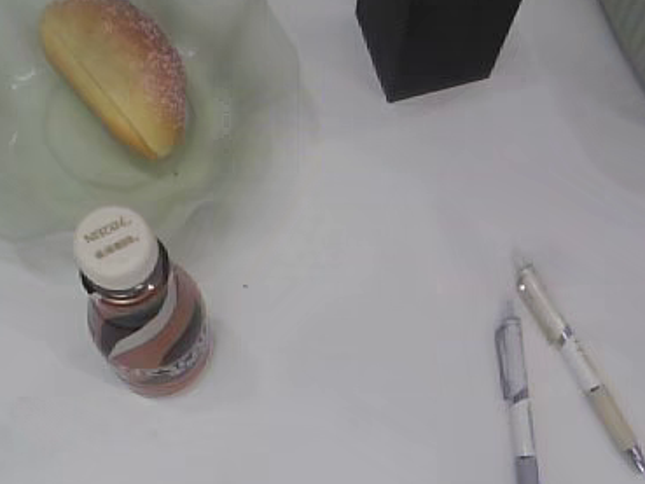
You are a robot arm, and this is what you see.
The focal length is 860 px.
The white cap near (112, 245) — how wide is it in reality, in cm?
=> 3.4 cm.
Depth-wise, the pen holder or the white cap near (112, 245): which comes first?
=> The white cap.
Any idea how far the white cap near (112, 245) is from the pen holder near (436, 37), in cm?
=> 25.5 cm.
